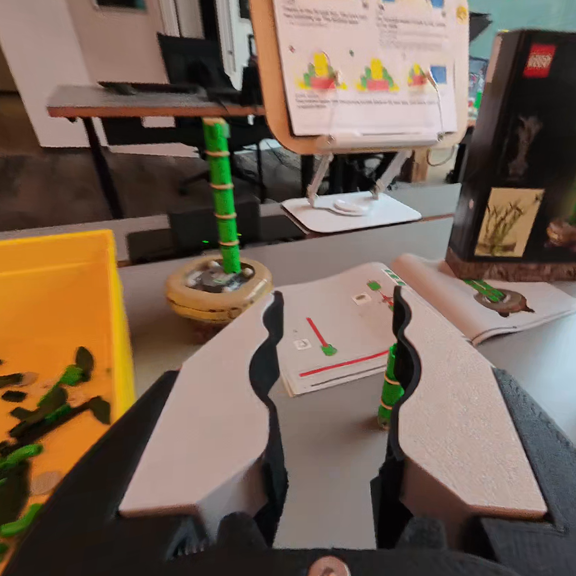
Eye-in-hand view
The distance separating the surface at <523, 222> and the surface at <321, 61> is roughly 13.3 inches.
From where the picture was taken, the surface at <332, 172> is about 88.2 inches away.
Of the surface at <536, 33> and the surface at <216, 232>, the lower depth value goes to the surface at <536, 33>.
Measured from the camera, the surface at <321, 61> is 20.4 inches away.
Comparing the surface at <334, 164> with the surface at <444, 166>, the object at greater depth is the surface at <444, 166>.
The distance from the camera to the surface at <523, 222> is 16.5 inches.
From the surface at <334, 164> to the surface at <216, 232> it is 70.7 inches.
